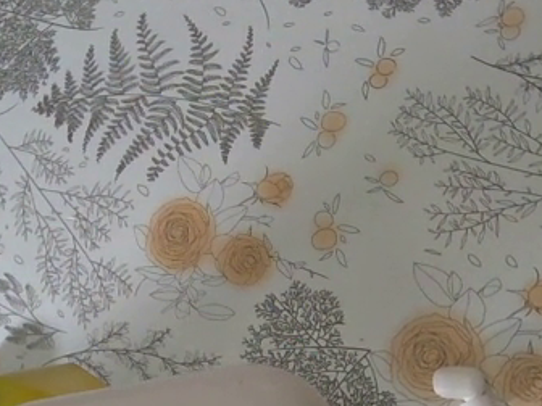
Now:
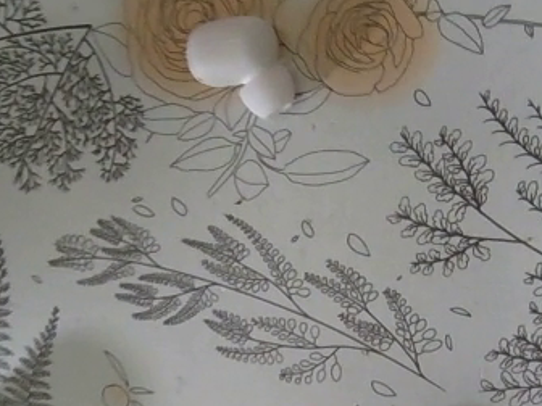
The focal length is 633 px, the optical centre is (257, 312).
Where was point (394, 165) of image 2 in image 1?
out of view
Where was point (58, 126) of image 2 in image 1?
[341, 401]
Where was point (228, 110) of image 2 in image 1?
out of view
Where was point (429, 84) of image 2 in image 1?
out of view
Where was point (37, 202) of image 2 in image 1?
out of view
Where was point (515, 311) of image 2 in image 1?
out of view
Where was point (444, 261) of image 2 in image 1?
out of view
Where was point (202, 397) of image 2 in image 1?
out of view
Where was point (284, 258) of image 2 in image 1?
out of view
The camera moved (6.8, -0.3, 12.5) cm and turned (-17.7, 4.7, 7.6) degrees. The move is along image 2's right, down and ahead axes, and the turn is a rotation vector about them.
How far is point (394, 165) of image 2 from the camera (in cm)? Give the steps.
Match in image 1: out of view, so can't triangulate
Estimated depth ≈ 15.0 cm
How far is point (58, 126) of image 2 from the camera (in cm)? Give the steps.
Match in image 1: (341, 401)
Lens distortion: small
With the camera's turn undone = (341, 401) rotated by (17.7, -4.7, -7.6) degrees = (287, 196)
Disparity in x = 287 − 58 = 229 px
Pixels from centre = 287 − 257 = 30 px
Depth = (focal length × move right − pixels from centre × move ahead) ÷ disparity = (633 × 6.8 − 30 × 12.5) ÷ 229 = (4304.4 − 375) ÷ 229 = 3929.4 ÷ 229 = 17.2 cm
